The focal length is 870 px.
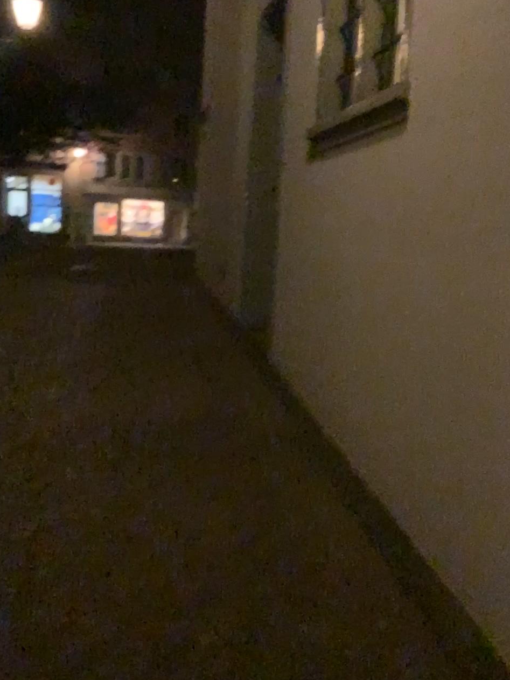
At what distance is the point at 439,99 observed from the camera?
9.90ft

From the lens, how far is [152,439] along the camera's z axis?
504 cm

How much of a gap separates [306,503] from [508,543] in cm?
183

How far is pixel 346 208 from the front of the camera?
14.0 ft

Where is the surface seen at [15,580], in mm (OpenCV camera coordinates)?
(-904, 905, 3381)

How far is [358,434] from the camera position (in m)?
3.92

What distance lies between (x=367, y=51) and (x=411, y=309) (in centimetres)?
164

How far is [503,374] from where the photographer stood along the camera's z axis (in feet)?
8.05

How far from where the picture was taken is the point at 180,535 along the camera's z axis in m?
3.77

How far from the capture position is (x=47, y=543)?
3.69 m

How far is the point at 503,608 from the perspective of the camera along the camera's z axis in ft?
7.93

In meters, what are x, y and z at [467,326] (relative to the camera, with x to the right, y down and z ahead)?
(0.67, -0.04, 2.71)

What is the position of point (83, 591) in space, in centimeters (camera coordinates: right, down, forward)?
(-63, 93, 328)

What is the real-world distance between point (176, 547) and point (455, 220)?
1794 millimetres

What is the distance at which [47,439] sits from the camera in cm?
499

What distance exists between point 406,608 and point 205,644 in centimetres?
75
